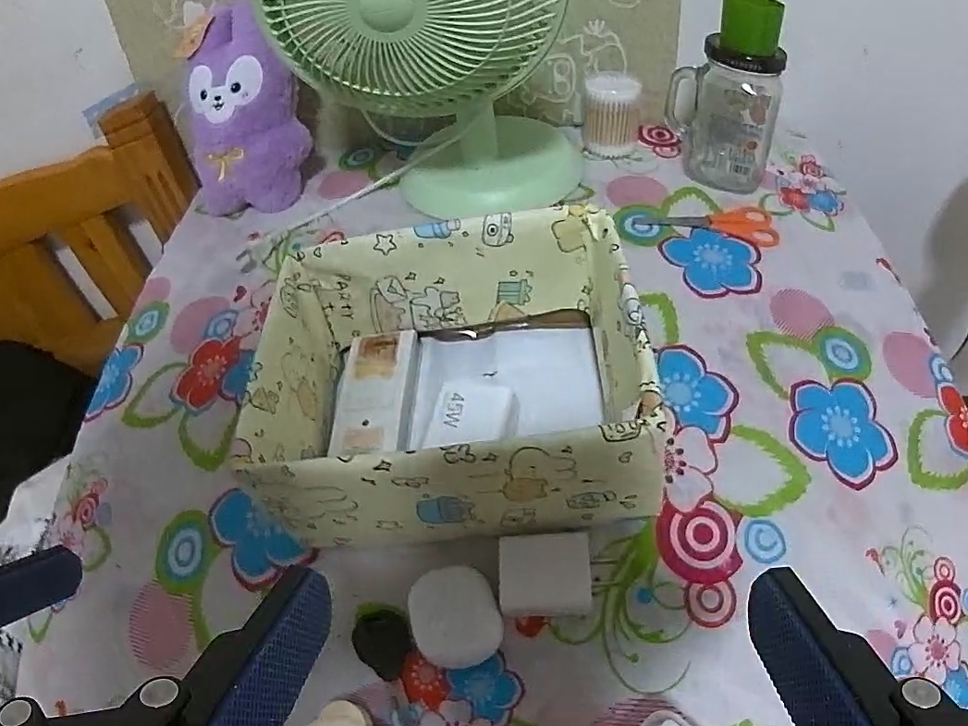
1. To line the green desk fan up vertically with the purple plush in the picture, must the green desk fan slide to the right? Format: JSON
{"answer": "no"}
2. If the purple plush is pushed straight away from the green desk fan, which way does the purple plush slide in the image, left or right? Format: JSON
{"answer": "left"}
